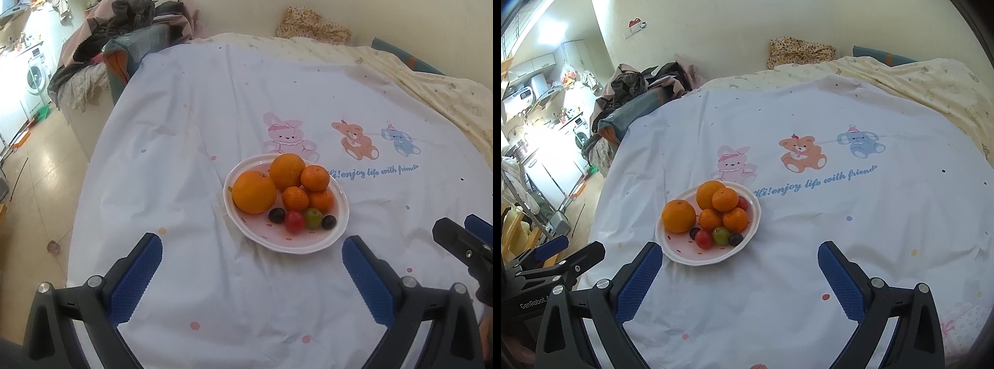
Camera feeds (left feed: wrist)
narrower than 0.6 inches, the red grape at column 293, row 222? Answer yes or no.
no

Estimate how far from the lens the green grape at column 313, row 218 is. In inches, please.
11.5 inches

